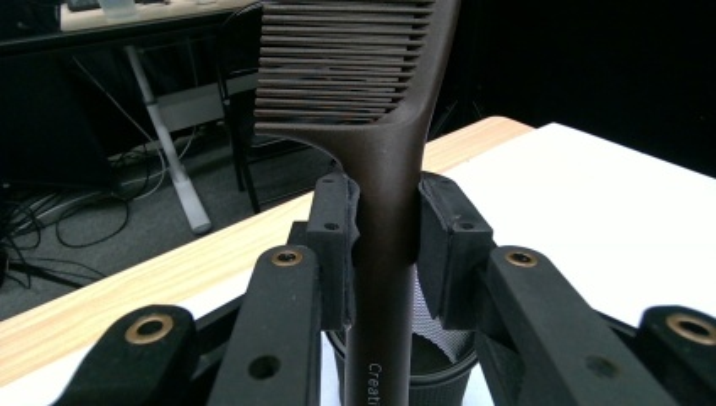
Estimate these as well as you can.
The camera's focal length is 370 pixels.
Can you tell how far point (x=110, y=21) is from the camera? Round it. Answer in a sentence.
The camera sees point (x=110, y=21) at a depth of 86 cm.
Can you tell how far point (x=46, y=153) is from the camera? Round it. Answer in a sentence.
The camera sees point (x=46, y=153) at a depth of 128 cm.
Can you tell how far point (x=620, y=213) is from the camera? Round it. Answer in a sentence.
The camera sees point (x=620, y=213) at a depth of 39 cm.
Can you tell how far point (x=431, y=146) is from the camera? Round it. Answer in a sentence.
The camera sees point (x=431, y=146) at a depth of 55 cm.
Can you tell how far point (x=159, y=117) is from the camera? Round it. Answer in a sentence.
The camera sees point (x=159, y=117) at a depth of 139 cm.
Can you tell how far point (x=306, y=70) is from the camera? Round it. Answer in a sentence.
The camera sees point (x=306, y=70) at a depth of 10 cm.
